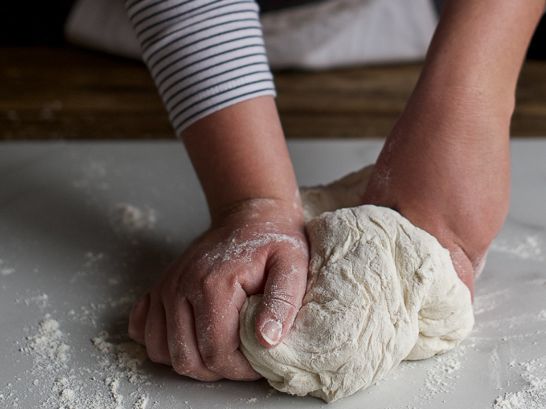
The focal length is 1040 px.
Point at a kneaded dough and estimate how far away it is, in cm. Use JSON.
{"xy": [361, 300], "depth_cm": 75.2}
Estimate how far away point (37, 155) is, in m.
1.109
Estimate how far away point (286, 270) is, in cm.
76.7
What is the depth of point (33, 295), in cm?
85.9
